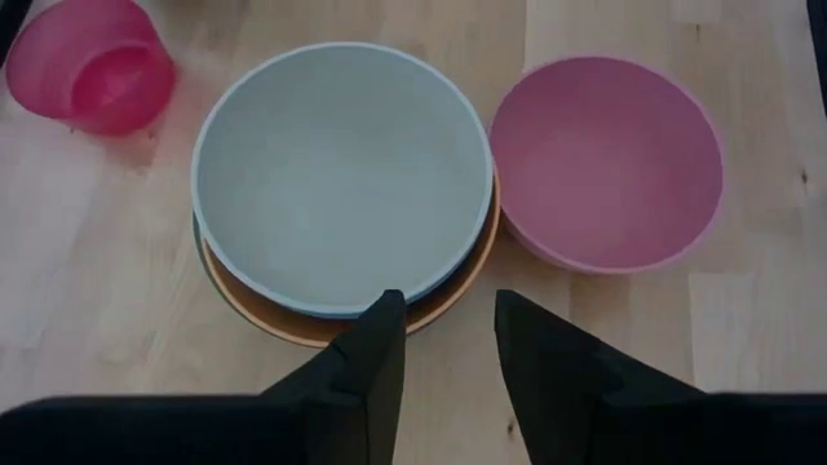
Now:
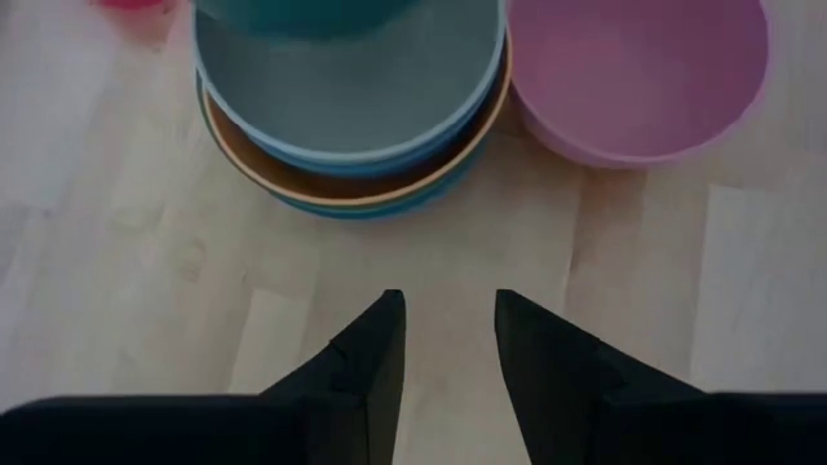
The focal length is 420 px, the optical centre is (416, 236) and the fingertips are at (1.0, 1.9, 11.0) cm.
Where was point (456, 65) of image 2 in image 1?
[450, 203]
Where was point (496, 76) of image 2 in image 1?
[488, 209]
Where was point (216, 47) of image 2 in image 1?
[215, 186]
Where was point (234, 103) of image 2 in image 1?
[234, 259]
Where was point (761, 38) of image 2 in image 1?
[715, 162]
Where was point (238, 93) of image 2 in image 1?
[239, 249]
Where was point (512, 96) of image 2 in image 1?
[501, 218]
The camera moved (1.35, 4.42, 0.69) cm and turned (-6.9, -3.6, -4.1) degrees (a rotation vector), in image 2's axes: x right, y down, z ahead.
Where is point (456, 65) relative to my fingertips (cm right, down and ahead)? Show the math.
Same point in image 1: (450, 203)
Lens distortion: small
Without the rotation = (450, 203) rotated by (6.9, 3.6, 4.1) degrees = (482, 155)
Parallax in y = 155 − 65 = 90 px
Pixels from centre = 155 − 236 = -81 px
Depth = (focal length × move down − pixels from centre × move ahead) / parallax = (420 × 4.42 − (-81) × 0.69) / 90 = (1856.4 − (-55.89)) / 90 = 1912.29 / 90 = 21.2 cm
Right of the camera = (x − centre x) × depth / focal length = (456 − 416) × 21.2 / 420 = 2.0 cm
Down from the camera = (y − centre y) × depth / focal length = (65 − 236) × 21.2 / 420 = -8.6 cm
From the fingertips = (right, down, depth) − fingertips = (2.0, -8.6, 21.2) − (1.0, 1.9, 11.0) = (1.0, -10.5, 10.2) cm
Would closing now pinch that exact spot? no
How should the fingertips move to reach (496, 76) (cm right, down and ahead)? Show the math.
Same point in image 1: (488, 209)
Lens distortion: small
Without the rotation = (488, 209) rotated by (6.9, 3.6, 4.1) degrees = (520, 163)
Parallax in y = 163 − 76 = 87 px
Pixels from centre = 163 − 236 = -73 px
Depth = (focal length × move down − pixels from centre × move ahead) / parallax = (420 × 4.42 − (-73) × 0.69) / 87 = (1856.4 − (-50.37)) / 87 = 1906.77 / 87 = 21.9 cm
Right of the camera = (x − centre x) × depth / focal length = (496 − 416) × 21.9 / 420 = 4.2 cm
Down from the camera = (y − centre y) × depth / focal length = (76 − 236) × 21.9 / 420 = -8.3 cm
From the fingertips = (right, down, depth) − fingertips = (4.2, -8.3, 21.9) − (1.0, 1.9, 11.0) = (3.2, -10.2, 10.9) cm
Would closing now pinch that exact spot? no
